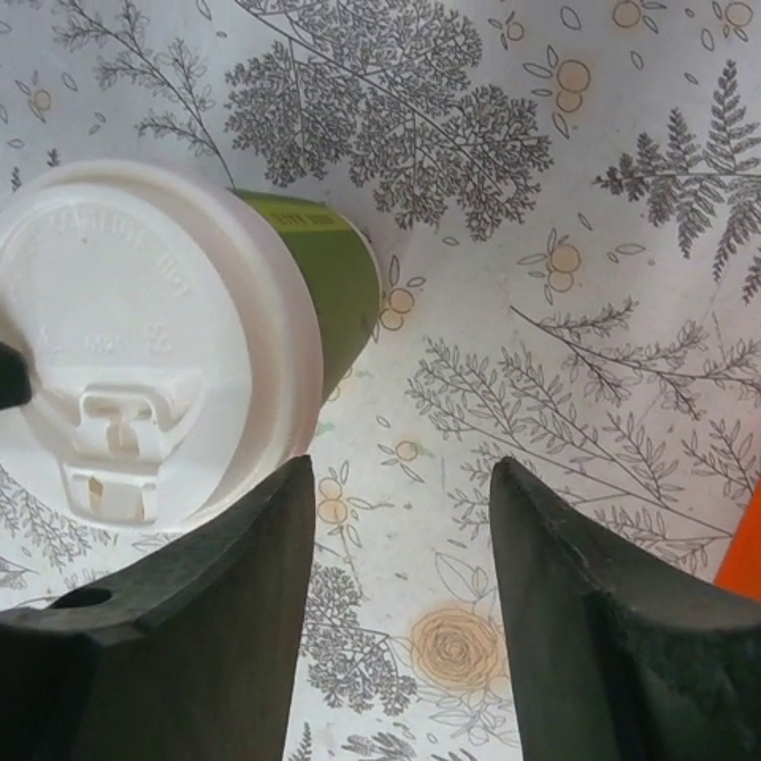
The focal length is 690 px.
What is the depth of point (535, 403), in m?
0.256
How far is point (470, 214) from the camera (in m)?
0.245
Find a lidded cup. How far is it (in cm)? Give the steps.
Location: (154, 333)
Edges: (118, 529), (199, 180)
Apparent size = sqrt((199 - 118)**2 + (529 - 180)**2) = 358 px
Physical size ~ 8.1 cm
Depth = focal length * physical size / apparent size = 690 * 8.1 / 358 = 15.6 cm
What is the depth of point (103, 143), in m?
0.267
